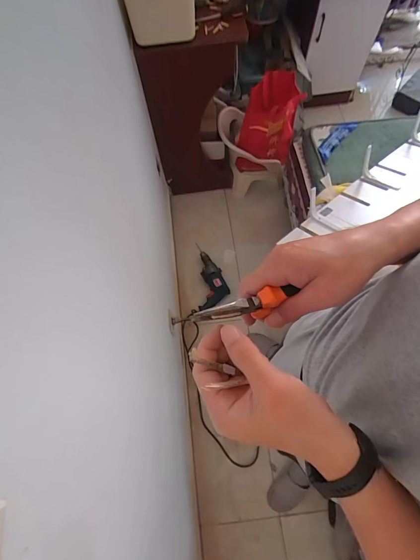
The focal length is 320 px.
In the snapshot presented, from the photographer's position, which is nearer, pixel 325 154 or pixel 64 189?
pixel 325 154

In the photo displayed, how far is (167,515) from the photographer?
3.988ft

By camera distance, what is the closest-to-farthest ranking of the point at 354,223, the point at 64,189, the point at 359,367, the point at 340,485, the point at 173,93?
the point at 340,485
the point at 359,367
the point at 354,223
the point at 173,93
the point at 64,189

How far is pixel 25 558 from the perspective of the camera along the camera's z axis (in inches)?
37.06

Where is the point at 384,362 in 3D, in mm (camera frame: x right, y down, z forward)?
(157, 75, 291)

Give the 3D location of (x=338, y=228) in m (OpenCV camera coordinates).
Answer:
(0.463, -0.186, 1.158)

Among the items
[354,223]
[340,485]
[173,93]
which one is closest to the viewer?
[340,485]

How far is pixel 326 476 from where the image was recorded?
26.2 cm

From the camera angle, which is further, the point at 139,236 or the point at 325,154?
the point at 139,236

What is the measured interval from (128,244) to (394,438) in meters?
1.667

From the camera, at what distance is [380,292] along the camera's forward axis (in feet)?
1.088

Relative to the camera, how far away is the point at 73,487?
1204mm

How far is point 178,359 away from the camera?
1781 mm

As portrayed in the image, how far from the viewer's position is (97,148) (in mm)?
1610

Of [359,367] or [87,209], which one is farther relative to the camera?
[87,209]

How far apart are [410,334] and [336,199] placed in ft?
3.429

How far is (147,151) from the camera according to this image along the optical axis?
1.653 m

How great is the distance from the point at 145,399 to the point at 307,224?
3.662ft

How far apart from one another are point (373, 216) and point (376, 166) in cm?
25.2

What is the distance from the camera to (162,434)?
1467 millimetres

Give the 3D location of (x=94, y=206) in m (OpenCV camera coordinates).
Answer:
(-0.620, -0.393, 1.732)

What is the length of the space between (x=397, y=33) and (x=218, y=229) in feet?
4.503

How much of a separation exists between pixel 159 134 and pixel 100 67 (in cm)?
40.6
